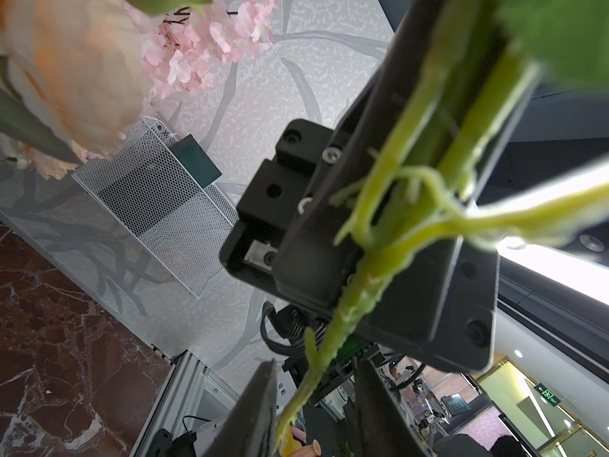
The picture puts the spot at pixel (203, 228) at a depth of 24.9 inches.
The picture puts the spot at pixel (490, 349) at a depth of 3.1 inches.
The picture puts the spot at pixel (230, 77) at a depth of 24.0 inches.
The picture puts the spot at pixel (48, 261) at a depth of 23.4 inches.
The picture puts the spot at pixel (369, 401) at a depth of 2.8 inches.
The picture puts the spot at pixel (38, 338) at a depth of 19.4 inches.
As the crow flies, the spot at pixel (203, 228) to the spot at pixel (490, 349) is 24.9 inches.
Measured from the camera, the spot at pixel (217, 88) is 24.2 inches away.
